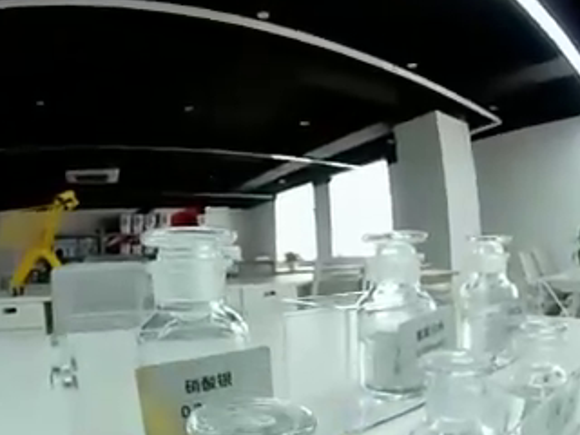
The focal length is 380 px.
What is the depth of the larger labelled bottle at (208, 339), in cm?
13.7
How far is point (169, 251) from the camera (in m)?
0.14
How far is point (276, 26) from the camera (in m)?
2.52
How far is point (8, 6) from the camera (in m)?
1.74
